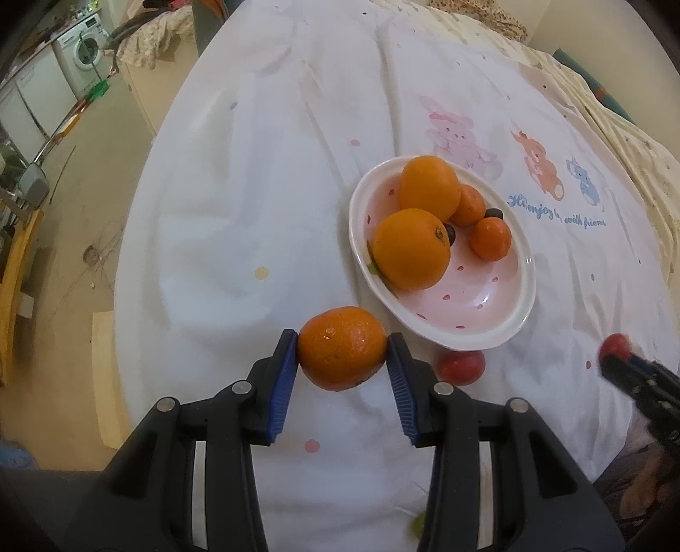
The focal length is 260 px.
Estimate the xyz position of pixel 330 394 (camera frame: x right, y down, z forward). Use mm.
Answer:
(-7, 82, 163)

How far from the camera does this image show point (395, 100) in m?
0.29

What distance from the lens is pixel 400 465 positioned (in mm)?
149

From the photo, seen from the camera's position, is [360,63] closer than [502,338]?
No

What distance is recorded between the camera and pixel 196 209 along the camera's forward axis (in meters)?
0.18

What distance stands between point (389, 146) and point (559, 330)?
0.28 metres

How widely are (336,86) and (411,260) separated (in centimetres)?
26.7

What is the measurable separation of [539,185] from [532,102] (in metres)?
0.36

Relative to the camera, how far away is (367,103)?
0.922 feet

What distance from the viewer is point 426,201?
7.88 inches

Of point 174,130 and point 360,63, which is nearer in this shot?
point 174,130

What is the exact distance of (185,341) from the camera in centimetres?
14.5

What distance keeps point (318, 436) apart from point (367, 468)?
0.04 m

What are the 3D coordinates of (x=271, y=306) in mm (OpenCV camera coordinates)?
(-46, 23, 168)

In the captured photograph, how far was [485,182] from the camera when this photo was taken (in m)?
0.25

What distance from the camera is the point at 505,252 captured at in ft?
0.71

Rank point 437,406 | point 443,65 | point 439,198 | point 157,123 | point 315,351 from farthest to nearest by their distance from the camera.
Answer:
1. point 157,123
2. point 443,65
3. point 439,198
4. point 315,351
5. point 437,406
